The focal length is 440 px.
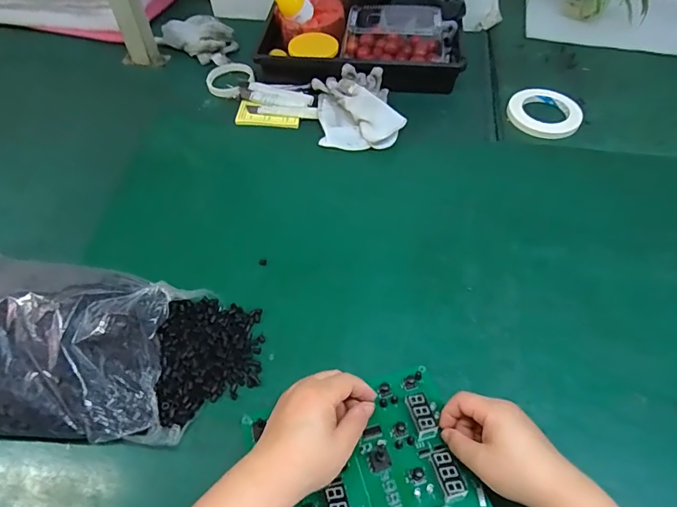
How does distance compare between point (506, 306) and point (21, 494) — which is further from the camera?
point (506, 306)

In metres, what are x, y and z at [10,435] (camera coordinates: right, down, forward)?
(-0.322, 0.178, 0.433)

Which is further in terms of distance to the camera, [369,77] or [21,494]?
[369,77]

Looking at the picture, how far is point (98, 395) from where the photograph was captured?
422mm

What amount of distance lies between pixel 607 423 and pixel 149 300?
0.477 m

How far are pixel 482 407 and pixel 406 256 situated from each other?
0.231 meters

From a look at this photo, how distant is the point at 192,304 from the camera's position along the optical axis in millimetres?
520

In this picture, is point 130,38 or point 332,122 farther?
point 130,38

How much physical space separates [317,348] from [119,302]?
0.216 metres

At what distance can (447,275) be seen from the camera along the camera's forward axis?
55.8 cm

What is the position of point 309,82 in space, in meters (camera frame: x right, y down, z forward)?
(-0.053, -0.310, 0.797)

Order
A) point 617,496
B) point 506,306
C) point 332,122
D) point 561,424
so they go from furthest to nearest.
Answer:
point 332,122, point 506,306, point 561,424, point 617,496

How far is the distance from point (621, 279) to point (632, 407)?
18.2 centimetres

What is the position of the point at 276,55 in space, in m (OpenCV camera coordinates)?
(-0.113, -0.359, 0.798)

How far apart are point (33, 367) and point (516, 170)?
2.222 ft

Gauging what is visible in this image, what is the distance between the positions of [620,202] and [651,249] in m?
0.077

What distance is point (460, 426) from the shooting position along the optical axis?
421mm

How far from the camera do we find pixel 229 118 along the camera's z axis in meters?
0.770

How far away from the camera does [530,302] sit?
0.533 meters

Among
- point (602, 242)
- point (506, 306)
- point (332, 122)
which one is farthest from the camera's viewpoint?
point (332, 122)

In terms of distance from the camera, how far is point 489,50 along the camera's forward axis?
87.7 cm

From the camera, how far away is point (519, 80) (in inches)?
32.14

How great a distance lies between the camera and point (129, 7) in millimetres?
816
